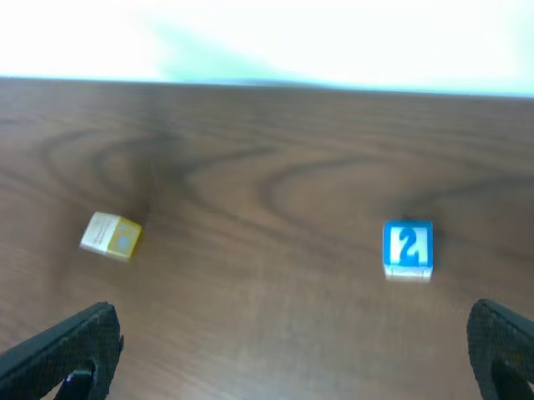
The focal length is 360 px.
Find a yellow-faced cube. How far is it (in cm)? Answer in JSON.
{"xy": [111, 233], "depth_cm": 30.1}
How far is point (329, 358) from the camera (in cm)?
24.1
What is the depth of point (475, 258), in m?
0.239
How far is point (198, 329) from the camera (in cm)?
27.7
